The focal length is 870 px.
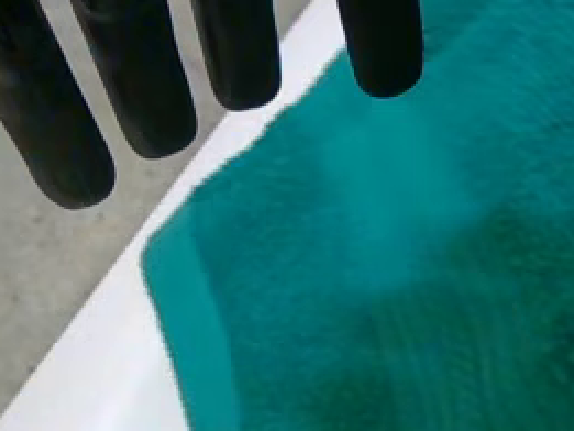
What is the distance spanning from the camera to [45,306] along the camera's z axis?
1.688ft

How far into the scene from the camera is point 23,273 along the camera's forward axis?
512 millimetres

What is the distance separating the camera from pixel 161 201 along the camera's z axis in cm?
55.2

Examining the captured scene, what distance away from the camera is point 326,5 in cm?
58.4

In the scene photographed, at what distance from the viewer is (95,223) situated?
1.764ft

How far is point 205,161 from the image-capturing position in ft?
1.779
